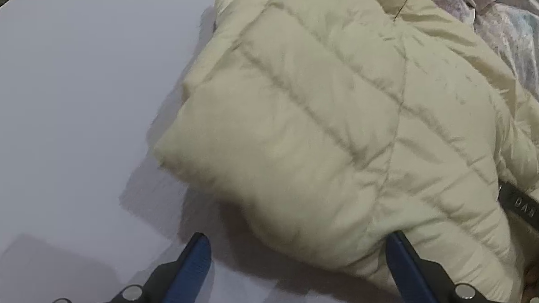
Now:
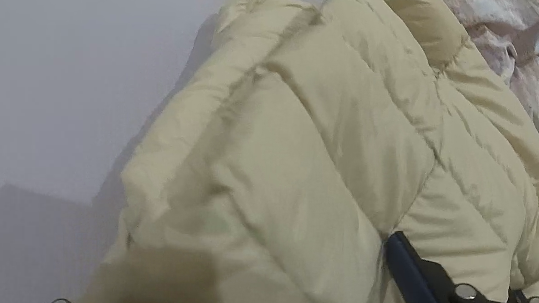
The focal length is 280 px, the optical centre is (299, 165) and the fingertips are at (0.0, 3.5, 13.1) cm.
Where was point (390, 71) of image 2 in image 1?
[347, 25]
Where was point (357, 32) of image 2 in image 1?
out of view
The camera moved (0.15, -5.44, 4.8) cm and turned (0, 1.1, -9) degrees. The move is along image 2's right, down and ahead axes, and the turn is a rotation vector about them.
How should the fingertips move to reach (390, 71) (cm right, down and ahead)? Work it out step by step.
In image 1: (347, 25)
Lens distortion: too large to triangulate
Depth by eye ≈ 11.9 cm
Right of the camera ≈ 4.2 cm
Down from the camera ≈ -4.3 cm
From the fingertips = (right, down, depth) − fingertips = (4.2, -4.3, 11.9) − (0.0, 3.5, 13.1) = (4.2, -7.8, -1.2) cm
Between the fingers? no
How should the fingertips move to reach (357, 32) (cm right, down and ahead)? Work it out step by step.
In image 1: out of view, so can't triangulate
Depth by eye ≈ 11.4 cm
Right of the camera ≈ 2.6 cm
Down from the camera ≈ -6.0 cm
From the fingertips = (right, down, depth) − fingertips = (2.6, -6.0, 11.4) − (0.0, 3.5, 13.1) = (2.6, -9.5, -1.7) cm
Between the fingers? no
